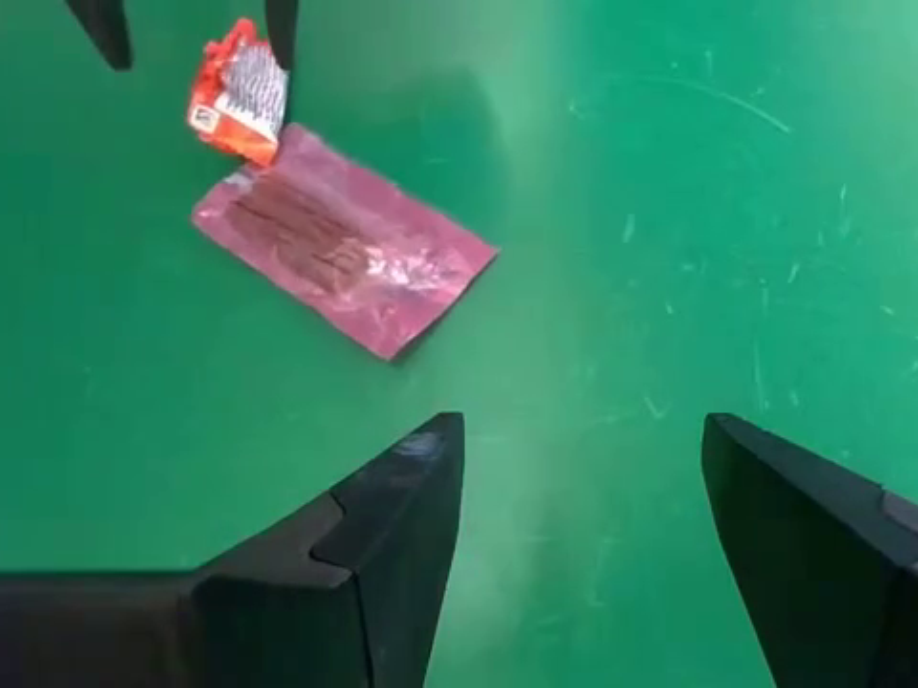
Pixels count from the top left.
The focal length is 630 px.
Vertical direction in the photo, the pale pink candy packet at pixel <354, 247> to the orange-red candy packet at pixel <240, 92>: up.
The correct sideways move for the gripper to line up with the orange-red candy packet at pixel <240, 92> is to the left.
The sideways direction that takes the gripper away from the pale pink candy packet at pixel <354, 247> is right.
